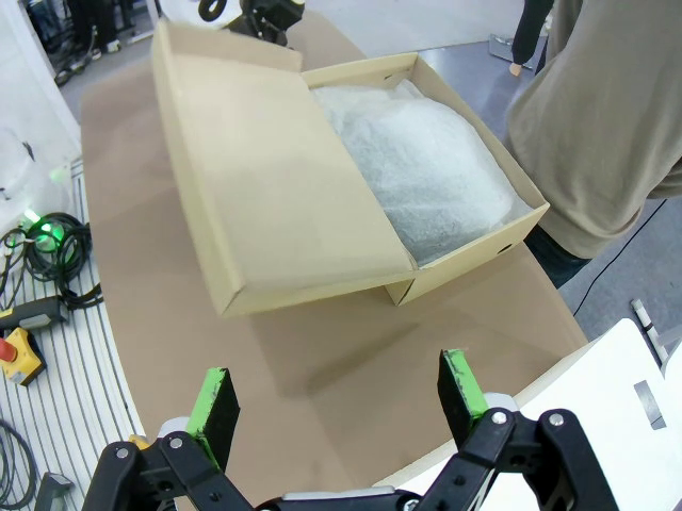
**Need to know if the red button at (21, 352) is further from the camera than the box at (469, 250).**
yes

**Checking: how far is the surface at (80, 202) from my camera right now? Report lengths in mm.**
~703 mm

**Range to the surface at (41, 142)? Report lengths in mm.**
~1441 mm

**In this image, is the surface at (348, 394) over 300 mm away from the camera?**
yes

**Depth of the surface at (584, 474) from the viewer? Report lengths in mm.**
~69 mm

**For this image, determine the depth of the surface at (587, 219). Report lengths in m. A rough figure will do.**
~0.55 m

